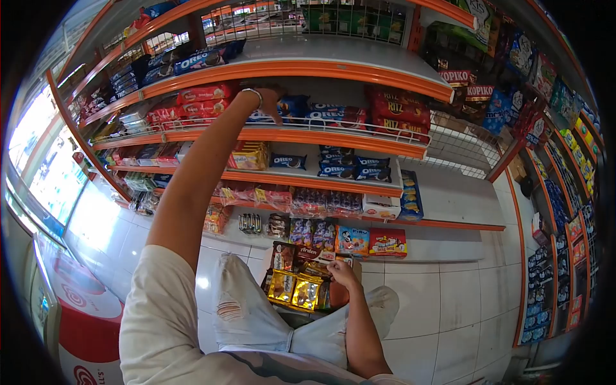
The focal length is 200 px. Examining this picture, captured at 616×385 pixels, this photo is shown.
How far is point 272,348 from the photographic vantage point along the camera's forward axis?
0.396 metres

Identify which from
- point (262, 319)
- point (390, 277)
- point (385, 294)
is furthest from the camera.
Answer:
point (390, 277)

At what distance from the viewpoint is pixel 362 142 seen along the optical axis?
512 mm

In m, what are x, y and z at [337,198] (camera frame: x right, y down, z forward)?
(0.123, 0.001, 0.810)

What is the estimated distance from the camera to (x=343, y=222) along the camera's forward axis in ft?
3.486

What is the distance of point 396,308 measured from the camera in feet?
1.765

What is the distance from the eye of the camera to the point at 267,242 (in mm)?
1003

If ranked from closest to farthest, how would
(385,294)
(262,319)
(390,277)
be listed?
(262,319), (385,294), (390,277)

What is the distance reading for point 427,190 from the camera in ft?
2.959

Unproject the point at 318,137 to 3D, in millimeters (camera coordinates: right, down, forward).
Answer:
(27, -163, 515)

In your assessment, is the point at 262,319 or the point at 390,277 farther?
the point at 390,277

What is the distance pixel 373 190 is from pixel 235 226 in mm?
794

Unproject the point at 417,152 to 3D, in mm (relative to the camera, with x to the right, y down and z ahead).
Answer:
(314, -132, 494)

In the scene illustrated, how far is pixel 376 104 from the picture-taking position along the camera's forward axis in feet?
1.509

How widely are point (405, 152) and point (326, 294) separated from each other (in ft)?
1.975

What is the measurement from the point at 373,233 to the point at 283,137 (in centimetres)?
72.3

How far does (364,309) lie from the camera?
467mm

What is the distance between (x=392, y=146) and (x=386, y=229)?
627 millimetres

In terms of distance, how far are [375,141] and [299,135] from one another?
0.680 ft

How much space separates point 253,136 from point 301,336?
0.565 meters

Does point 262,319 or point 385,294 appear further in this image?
point 385,294

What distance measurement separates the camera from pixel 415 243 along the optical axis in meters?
0.975
